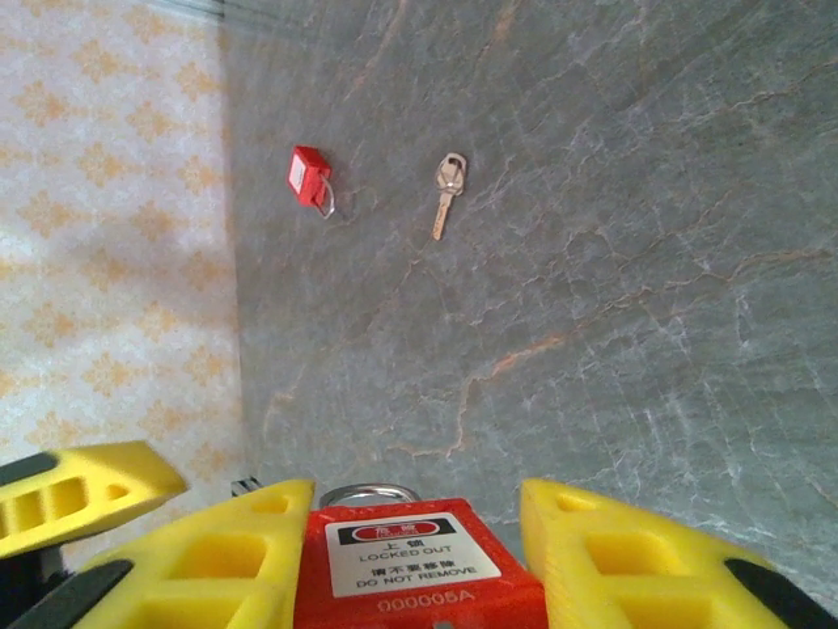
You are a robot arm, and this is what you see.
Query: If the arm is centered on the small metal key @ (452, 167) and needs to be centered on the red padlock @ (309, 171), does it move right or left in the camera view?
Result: Left.
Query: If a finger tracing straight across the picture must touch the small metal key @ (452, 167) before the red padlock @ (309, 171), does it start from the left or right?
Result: Right.
